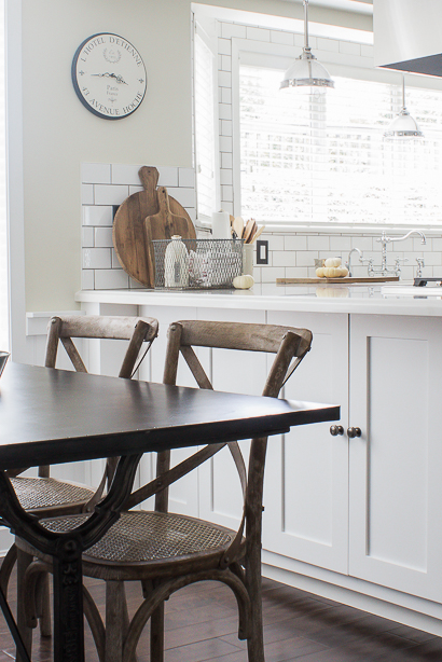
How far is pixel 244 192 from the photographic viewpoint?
16.7 ft

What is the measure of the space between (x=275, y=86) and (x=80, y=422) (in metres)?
3.86

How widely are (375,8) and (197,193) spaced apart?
4.55ft

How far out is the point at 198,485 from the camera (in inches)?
141

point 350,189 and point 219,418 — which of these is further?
point 350,189

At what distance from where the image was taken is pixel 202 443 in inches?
64.9

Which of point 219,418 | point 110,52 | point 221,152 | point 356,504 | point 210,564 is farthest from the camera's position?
point 221,152

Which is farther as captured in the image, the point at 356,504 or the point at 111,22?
the point at 111,22

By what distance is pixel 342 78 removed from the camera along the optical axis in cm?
554

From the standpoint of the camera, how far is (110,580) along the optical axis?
6.20 ft

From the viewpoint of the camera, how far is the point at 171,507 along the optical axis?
3.78 m

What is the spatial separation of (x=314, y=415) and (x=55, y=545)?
51 centimetres

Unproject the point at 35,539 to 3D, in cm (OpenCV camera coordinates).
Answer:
(-32, 36, 170)

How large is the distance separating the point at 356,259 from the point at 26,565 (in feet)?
11.8

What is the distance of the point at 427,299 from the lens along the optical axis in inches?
105

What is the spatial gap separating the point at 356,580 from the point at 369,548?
0.45 feet

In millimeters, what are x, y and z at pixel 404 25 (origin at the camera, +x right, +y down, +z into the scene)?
(652, -1082, 3338)

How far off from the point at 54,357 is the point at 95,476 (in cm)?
148

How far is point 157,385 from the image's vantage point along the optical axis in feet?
7.15

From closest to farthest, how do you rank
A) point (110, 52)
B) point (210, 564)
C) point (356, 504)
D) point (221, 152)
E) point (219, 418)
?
point (219, 418) → point (210, 564) → point (356, 504) → point (110, 52) → point (221, 152)

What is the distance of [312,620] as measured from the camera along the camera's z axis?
9.62 ft

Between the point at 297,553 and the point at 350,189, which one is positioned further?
the point at 350,189

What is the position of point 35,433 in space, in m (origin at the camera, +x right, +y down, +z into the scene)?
(-0.29, 0.16, 1.54)
